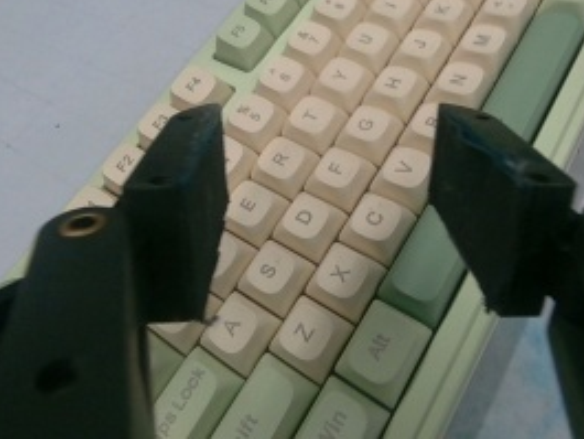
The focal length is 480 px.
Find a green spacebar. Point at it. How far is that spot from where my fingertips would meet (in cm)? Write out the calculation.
Where the fingertips would meet: at (326, 154), depth ~ 10.8 cm
Green spacebar: at (518, 100), depth ~ 15.0 cm
Ahead = object depth - fingertip depth = 15.0 - 10.8 = 4.2 cm
Right of the fingertips ~ 6.3 cm
Down from the fingertips ~ -1.9 cm
Distance = sqrt(ahead**2 + right**2 + down**2) = sqrt(4.2**2 + 6.3**2 + (-1.9)**2) = 7.8 cm
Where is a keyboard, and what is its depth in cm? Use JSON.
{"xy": [419, 7], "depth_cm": 18.2}
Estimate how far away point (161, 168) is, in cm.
8.2
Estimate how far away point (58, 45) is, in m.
0.279
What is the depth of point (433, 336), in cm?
12.9
